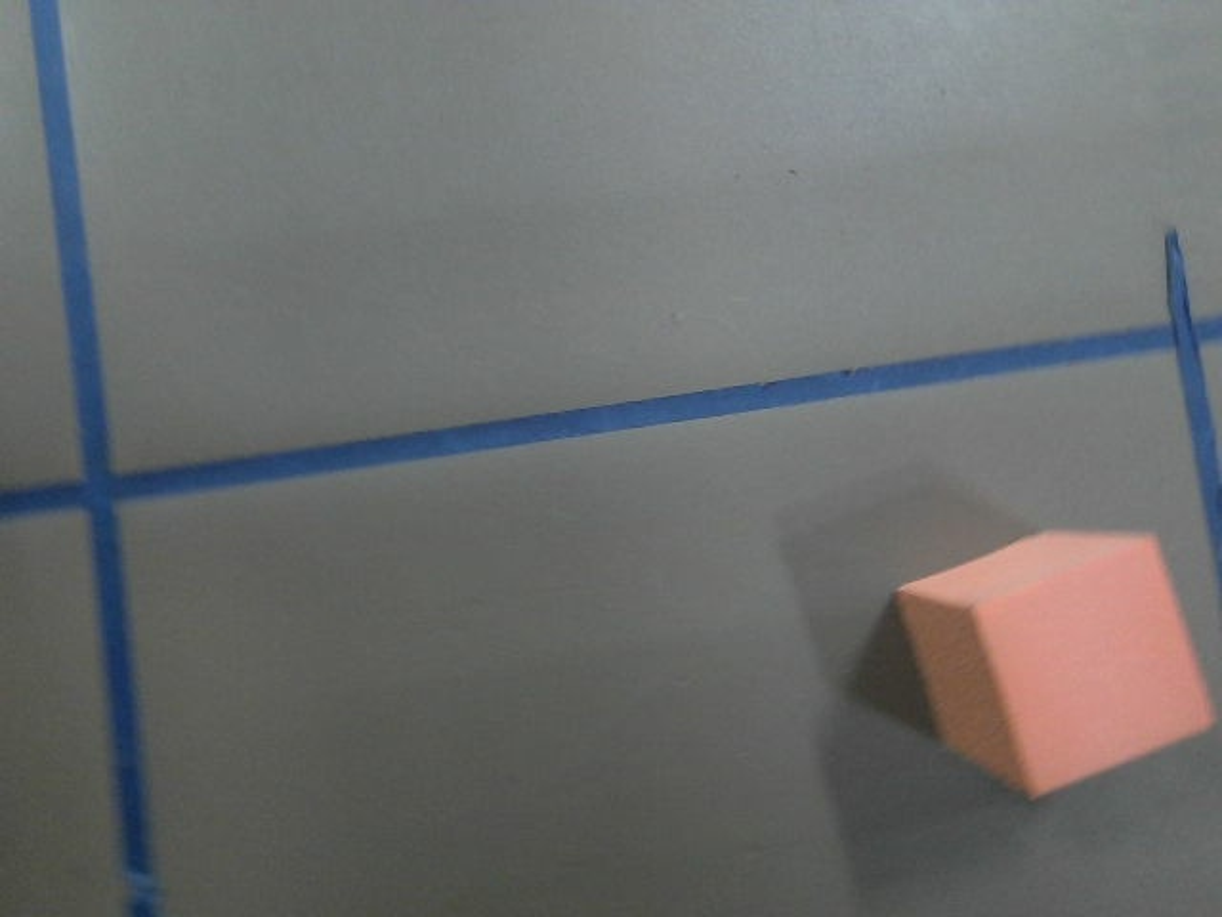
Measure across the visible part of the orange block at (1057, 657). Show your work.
Actual size ≈ 8.8 cm
Endpoints: (928, 702), (1181, 616)
Size in pixels = √((1181 − 928)² + (702 − 616)²) = 267 px
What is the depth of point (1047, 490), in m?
0.33
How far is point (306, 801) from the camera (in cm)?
30.1
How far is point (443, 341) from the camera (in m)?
0.32
